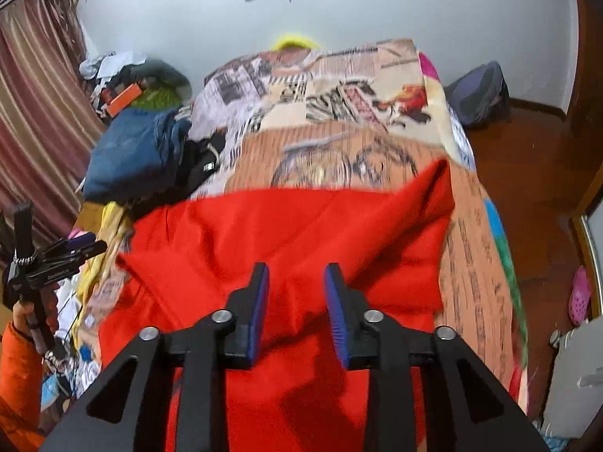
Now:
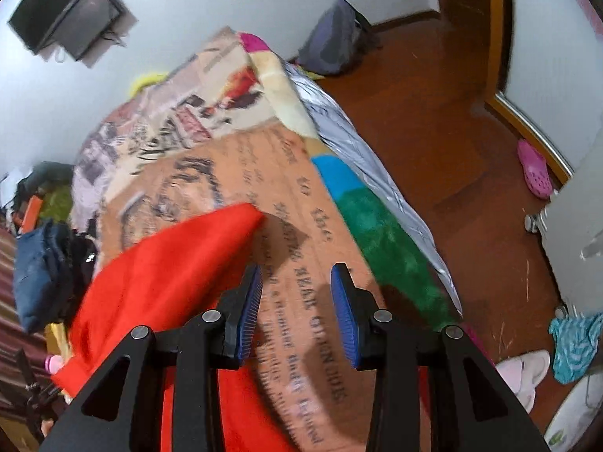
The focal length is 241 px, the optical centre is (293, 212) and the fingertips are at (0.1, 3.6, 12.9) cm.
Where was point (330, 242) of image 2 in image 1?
[491, 264]
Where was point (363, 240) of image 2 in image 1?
[507, 272]
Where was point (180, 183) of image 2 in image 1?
[388, 159]
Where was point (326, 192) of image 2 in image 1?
[490, 229]
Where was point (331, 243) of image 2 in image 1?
[492, 265]
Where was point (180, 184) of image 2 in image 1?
[388, 160]
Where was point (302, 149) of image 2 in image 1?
[478, 188]
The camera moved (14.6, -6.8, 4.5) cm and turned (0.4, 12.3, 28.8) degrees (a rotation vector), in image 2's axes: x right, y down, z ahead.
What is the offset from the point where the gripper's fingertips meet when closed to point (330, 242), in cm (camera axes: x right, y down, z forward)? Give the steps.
Same point in image 1: (491, 264)
Lens distortion: too large to triangulate
Depth: about 19.5 cm
Right of the camera = (x - centre x) * depth / focal length = (330 - 293) * 19.5 / 241 = 3.0 cm
Down from the camera = (y - centre y) * depth / focal length = (242 - 212) * 19.5 / 241 = 2.4 cm
From the fingertips = (right, down, depth) - fingertips = (3.0, 2.4, 19.5) - (0.1, 3.6, 12.9) = (2.9, -1.2, 6.6) cm
If I closed now, would that point be between the fingertips? no
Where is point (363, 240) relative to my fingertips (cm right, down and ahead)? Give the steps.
Same point in image 1: (507, 272)
Lens distortion: too large to triangulate
Depth: about 19.7 cm
Right of the camera: about 5.9 cm
Down from the camera: about 2.4 cm
From the fingertips = (right, down, depth) - fingertips = (5.9, 2.4, 19.7) - (0.1, 3.6, 12.9) = (5.8, -1.2, 6.8) cm
If I closed now, would that point be between the fingertips? no
